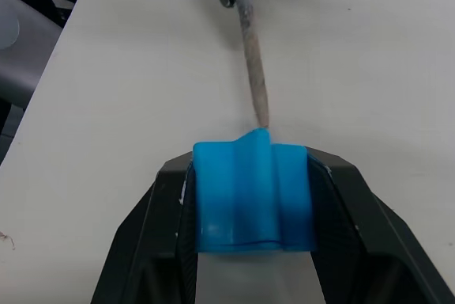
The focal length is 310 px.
Question: how wide is the light blue plastic block, more than 7 cm?
Answer: no

Question: What's the distance to the light blue plastic block from the camera position in centimetres?
Answer: 7.6

